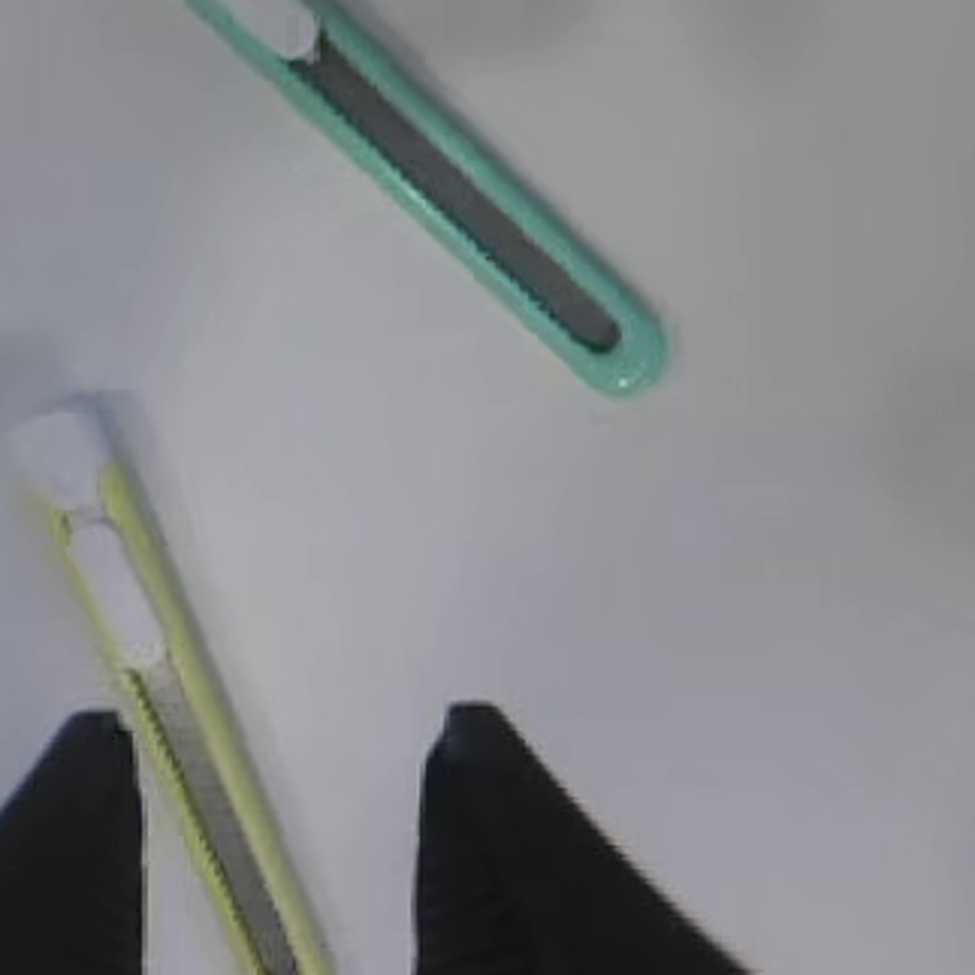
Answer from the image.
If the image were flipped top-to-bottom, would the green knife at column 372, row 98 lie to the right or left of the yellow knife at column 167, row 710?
right
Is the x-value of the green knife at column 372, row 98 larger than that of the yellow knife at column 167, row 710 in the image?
yes
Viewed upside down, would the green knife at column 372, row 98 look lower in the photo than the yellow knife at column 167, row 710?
yes
